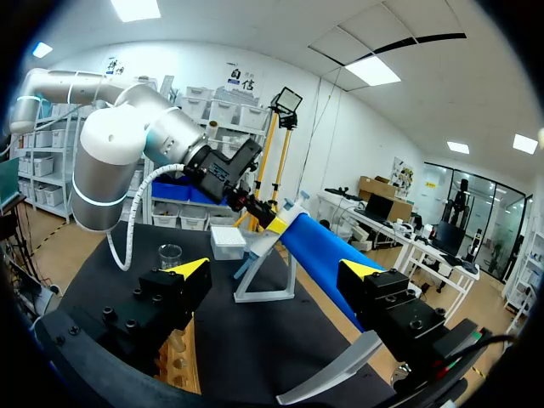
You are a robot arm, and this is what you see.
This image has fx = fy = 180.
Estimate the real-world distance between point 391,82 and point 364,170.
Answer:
1.81m
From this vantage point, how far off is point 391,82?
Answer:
1.76m
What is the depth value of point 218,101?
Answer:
1.57m
